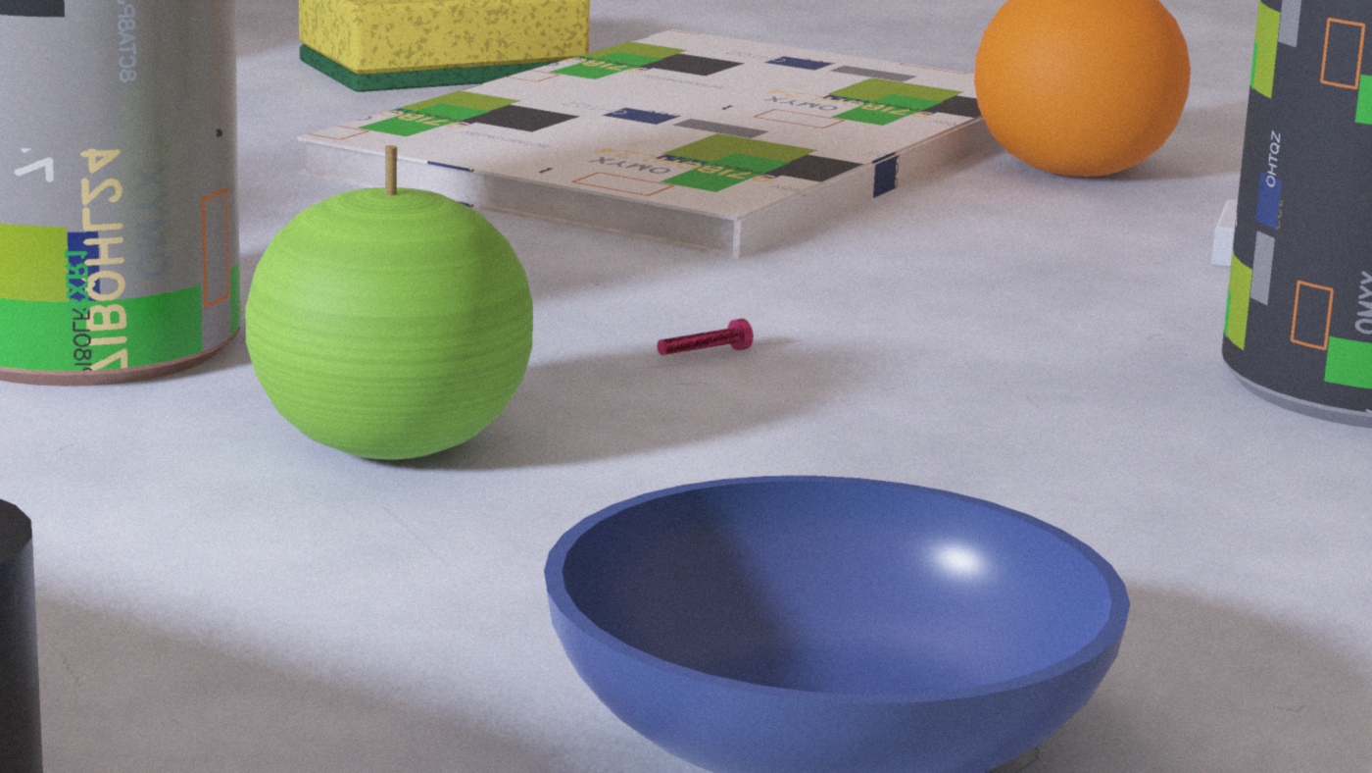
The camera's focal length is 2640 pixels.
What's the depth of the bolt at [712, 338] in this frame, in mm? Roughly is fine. 637
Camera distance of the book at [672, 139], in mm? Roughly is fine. 804
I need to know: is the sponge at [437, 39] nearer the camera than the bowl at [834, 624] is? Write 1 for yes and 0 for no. 0
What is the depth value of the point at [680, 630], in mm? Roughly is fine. 462
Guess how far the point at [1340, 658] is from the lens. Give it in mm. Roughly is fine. 482
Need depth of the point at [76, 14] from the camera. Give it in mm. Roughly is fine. 569
